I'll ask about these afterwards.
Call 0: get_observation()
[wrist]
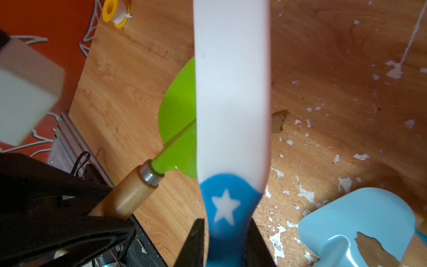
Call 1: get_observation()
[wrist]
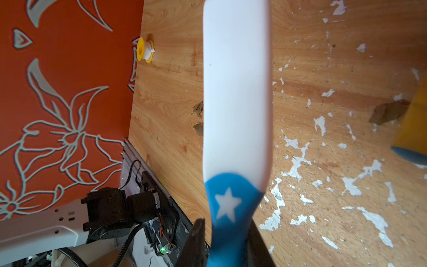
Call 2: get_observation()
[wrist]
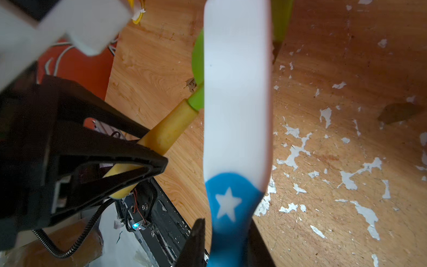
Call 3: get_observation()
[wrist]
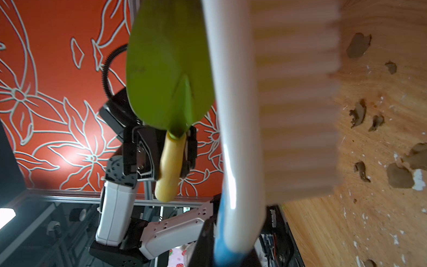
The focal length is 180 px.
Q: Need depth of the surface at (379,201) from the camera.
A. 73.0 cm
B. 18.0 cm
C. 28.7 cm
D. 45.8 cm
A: B.
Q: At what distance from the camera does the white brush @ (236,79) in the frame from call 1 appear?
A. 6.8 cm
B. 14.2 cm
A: A.
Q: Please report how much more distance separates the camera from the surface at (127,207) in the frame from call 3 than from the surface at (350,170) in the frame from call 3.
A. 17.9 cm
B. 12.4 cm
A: A.
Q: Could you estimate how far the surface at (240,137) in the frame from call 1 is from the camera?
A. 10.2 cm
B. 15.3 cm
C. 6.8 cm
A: C.
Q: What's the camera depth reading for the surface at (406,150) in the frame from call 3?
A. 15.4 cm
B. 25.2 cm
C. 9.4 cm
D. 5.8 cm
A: A.
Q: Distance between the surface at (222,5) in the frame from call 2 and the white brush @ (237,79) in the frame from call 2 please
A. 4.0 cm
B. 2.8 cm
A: B.
